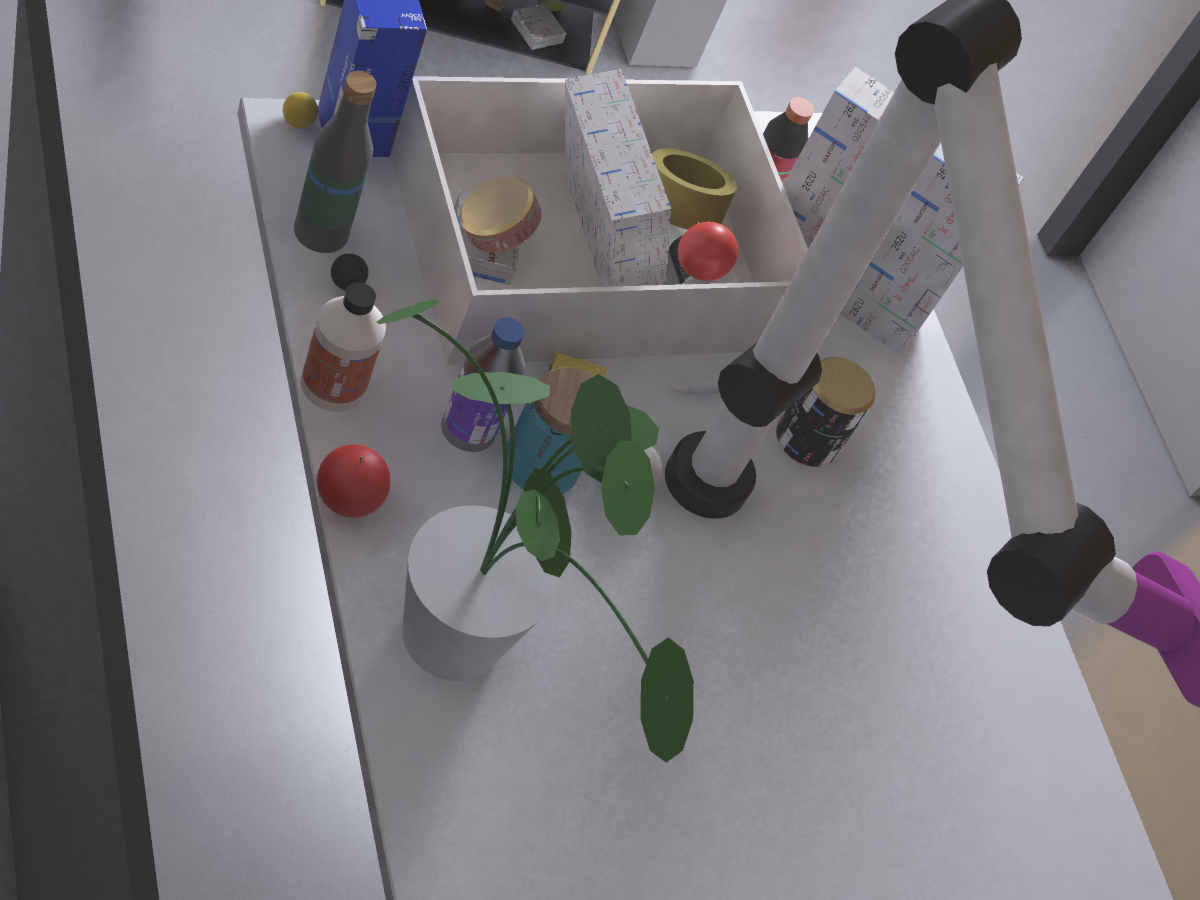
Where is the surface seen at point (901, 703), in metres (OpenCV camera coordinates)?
(0.307, 0.258, 1.949)

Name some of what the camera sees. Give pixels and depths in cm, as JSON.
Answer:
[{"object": "can", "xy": [826, 413], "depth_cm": 201.2}, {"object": "box", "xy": [380, 53], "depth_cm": 202.1}]

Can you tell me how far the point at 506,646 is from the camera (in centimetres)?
175.0

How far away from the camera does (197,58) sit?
339.6cm

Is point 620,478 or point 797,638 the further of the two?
point 797,638

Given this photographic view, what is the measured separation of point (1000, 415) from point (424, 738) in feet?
2.040

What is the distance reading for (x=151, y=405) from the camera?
2962 millimetres

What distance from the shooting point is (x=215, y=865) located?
258.3 cm

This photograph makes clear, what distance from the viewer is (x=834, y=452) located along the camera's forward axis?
207.2 centimetres

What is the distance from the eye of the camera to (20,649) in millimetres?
2276

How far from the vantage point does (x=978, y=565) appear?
2081 mm

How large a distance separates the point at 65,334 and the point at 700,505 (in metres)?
0.668

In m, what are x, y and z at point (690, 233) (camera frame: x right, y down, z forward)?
(0.098, -0.234, 2.066)

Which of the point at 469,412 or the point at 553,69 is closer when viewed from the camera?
the point at 469,412

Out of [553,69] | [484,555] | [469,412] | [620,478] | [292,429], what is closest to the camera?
[620,478]

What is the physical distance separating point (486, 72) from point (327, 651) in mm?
1282

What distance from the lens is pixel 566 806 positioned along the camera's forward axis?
177.5 centimetres

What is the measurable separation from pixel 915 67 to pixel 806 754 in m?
0.703
